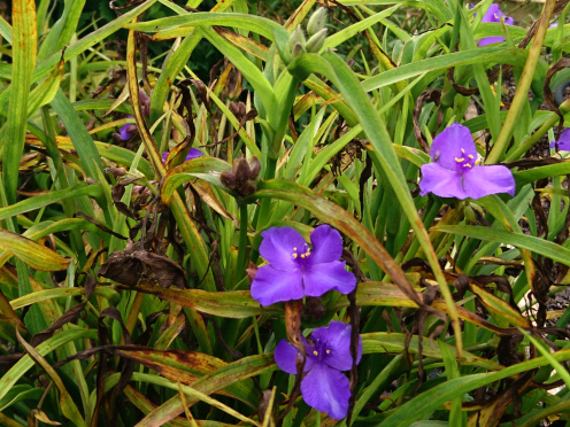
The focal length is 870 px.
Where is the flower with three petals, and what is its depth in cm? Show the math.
Pixel: (300, 265)
Opposite edges: (255, 274), (341, 257)
Apparent size = sqrt((341 - 255)^2 + (274 - 257)^2) = 88 px
True size ≈ 4.3 cm
Distance = focal length * true size / apparent size = 870 * 4.3 / 88 = 42.5 cm
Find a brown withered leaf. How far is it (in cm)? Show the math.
Pixel: (143, 268)
Opposite edges: (104, 263), (185, 273)
Apparent size = sqrt((185 - 104)^2 + (273 - 263)^2) = 82 px
True size ≈ 4.0 cm
Distance = focal length * true size / apparent size = 870 * 4.0 / 82 = 42.4 cm
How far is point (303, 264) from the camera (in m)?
0.425
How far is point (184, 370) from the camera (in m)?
0.446
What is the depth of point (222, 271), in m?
0.515
